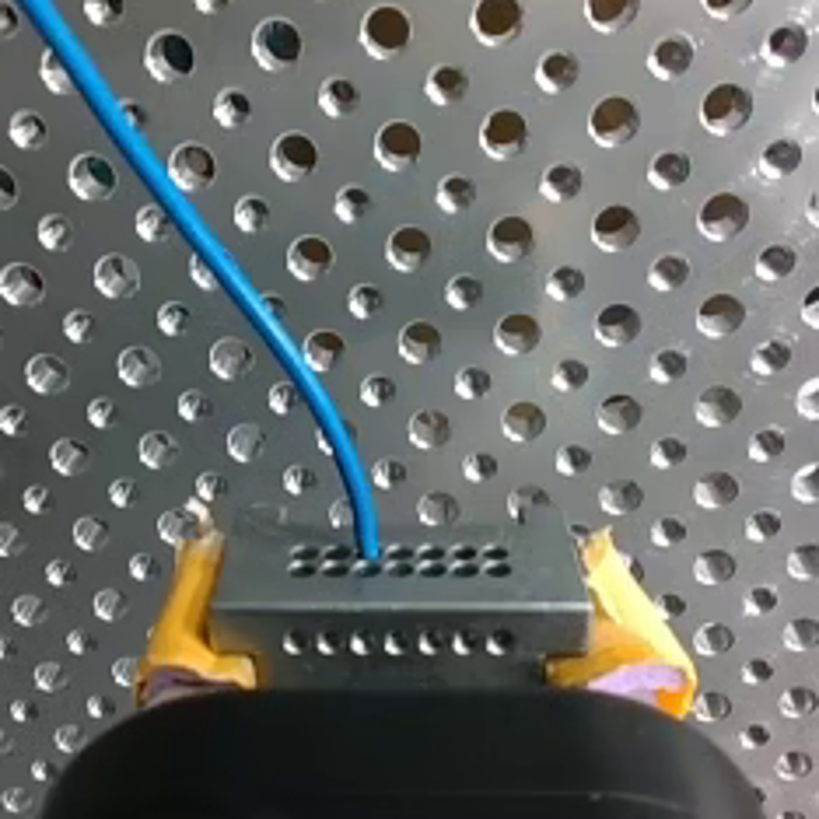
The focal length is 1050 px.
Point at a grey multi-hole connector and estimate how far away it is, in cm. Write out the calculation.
Position in the image: (453, 614)
Opposite edges: (215, 597), (589, 606)
Span in pixels = sqrt((589 - 215)^2 + (606 - 597)^2) = 374 px
Actual span ≈ 4.3 cm
Distance = focal length * actual span / span in pixels = 1050 * 4.3 / 374 = 12.1 cm
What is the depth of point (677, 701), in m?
0.123
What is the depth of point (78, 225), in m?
0.211
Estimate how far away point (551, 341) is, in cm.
21.7
